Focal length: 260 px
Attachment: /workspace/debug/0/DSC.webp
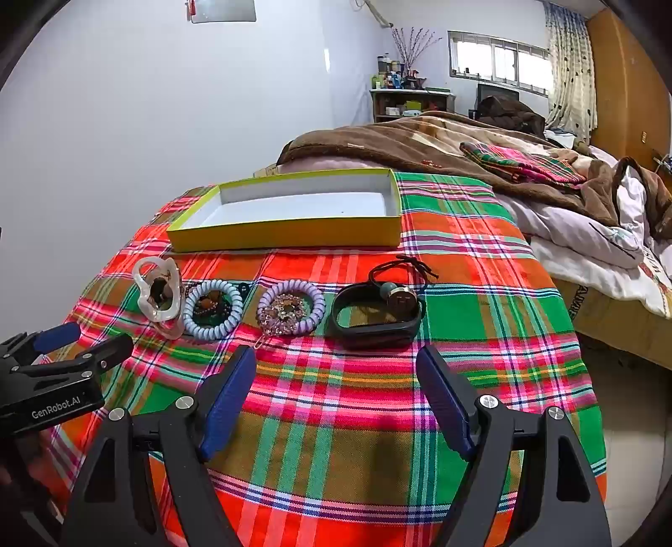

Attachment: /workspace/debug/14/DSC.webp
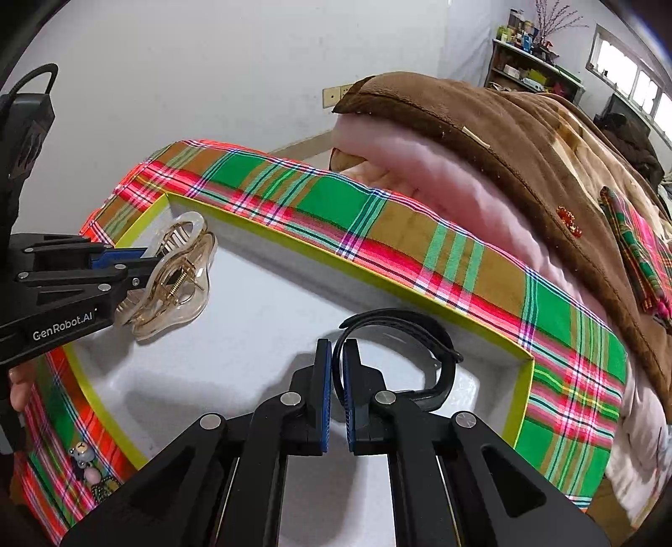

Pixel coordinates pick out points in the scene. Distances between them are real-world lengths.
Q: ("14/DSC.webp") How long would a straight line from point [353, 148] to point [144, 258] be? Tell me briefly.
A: I get 31.9 cm.
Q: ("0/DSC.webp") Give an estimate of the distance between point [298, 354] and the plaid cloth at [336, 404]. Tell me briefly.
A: approx 4.5 cm
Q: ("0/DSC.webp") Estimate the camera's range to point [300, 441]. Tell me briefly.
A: About 12.3 cm.
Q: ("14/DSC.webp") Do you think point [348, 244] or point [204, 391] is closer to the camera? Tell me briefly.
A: Point [204, 391] is closer.
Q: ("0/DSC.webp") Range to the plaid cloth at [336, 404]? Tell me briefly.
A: Around 13.9 cm.
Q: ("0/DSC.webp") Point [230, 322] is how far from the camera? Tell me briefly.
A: Depth: 18.4 cm.
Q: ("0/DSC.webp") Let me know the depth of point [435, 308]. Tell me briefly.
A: Approximately 18.5 cm.
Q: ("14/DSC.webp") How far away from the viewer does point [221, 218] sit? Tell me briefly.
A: Roughly 15.8 cm.
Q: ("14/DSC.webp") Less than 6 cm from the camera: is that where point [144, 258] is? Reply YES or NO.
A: NO
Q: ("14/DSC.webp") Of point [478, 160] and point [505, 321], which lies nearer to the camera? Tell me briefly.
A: Point [505, 321] is closer.
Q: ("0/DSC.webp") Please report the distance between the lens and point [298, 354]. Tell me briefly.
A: Estimated at 16.8 cm.
